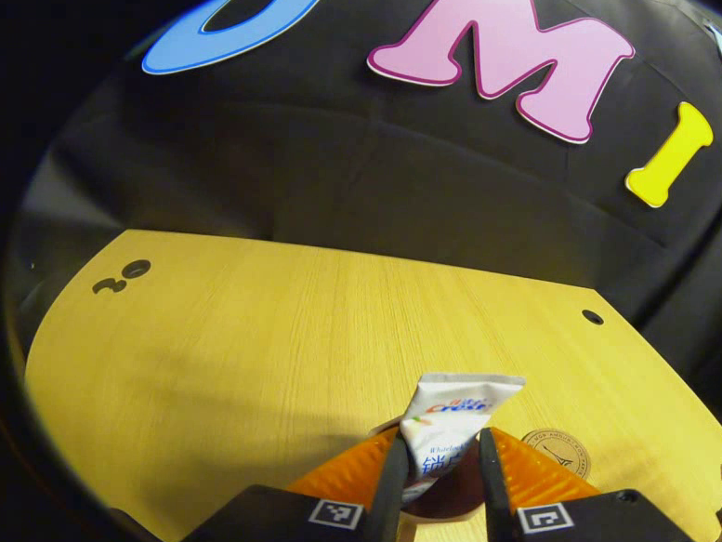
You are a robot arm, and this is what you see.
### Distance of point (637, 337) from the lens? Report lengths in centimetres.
Approx. 40.6 centimetres

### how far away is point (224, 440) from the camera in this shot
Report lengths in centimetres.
Approx. 18.9 centimetres

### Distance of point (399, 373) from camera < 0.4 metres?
Yes

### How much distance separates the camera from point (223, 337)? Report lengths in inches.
Approx. 11.6 inches

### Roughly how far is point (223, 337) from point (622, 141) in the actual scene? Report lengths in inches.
Approx. 25.0 inches

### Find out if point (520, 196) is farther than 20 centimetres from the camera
Yes

